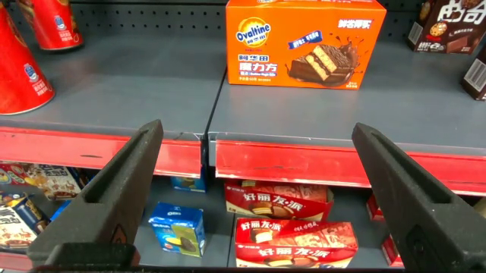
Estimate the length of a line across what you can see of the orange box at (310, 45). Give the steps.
True size ≈ 16.7 cm
Edges: (226, 45), (375, 45)
Size in pixels = 375 - 226 = 149 px
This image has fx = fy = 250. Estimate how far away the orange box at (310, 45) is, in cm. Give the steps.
Distance = focal length * true size / size in pixels = 250 * 16.7 / 149 = 28.0 cm
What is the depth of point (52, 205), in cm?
62.7
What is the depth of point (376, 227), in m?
0.58
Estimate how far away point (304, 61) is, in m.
0.30
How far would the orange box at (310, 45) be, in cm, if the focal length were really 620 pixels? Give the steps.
Distance = focal length * true size / size in pixels = 620 * 16.7 / 149 = 69.5 cm
